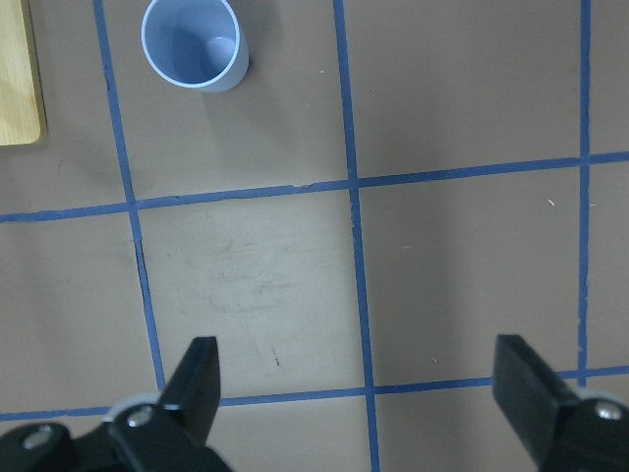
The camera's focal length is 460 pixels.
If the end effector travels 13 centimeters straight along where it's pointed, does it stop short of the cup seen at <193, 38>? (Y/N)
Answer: Y
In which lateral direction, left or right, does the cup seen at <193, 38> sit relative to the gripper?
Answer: For the cup seen at <193, 38>, it's left.
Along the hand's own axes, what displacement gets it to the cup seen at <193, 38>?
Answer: Move 14.4 centimeters to the left, 16.5 centimeters up and 32.3 centimeters forward.
